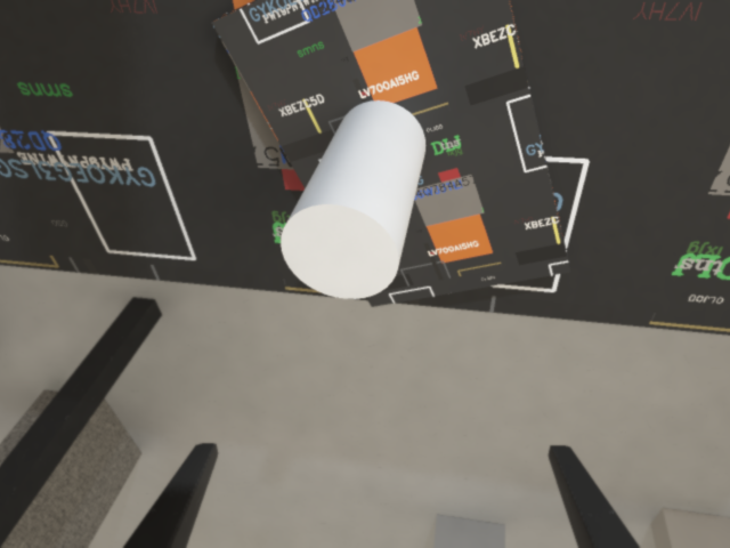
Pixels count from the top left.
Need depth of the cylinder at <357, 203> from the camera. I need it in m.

0.17 m

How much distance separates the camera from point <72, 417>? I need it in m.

1.26 m

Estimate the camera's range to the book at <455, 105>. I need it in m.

0.23 m

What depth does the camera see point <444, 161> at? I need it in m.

0.25 m

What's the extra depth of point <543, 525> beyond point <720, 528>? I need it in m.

0.34 m

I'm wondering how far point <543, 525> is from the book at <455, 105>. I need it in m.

2.24 m

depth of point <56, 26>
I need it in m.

0.26 m

